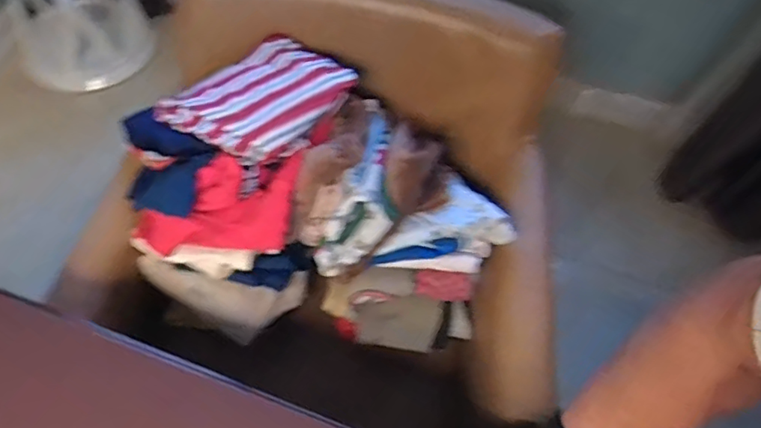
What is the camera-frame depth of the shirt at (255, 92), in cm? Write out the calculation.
Opposite edges: (153, 108), (358, 75)
True size across the line of sight ~ 29.8 cm
Size in the image = sqrt((358 - 153)**2 + (108 - 75)**2) = 208 px
Focal length ~ 580 px
Depth = focal length * true size / size in the image = 580 * 29.8 / 208 = 83.1 cm
